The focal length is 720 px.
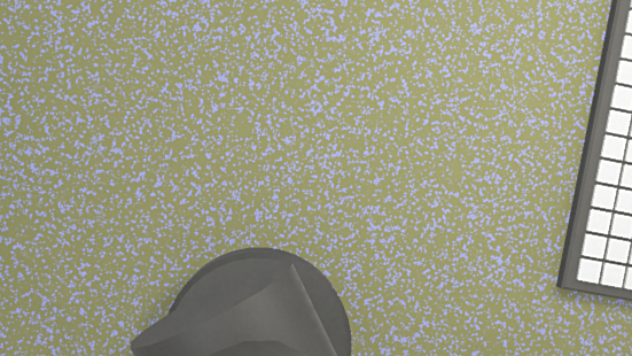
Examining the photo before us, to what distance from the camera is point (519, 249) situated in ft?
1.810

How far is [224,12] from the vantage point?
0.534m

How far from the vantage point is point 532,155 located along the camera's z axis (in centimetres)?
55.0

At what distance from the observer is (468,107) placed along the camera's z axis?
0.547 metres

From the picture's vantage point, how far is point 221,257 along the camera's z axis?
517 millimetres

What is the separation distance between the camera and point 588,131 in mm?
545

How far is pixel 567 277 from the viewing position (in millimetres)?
540
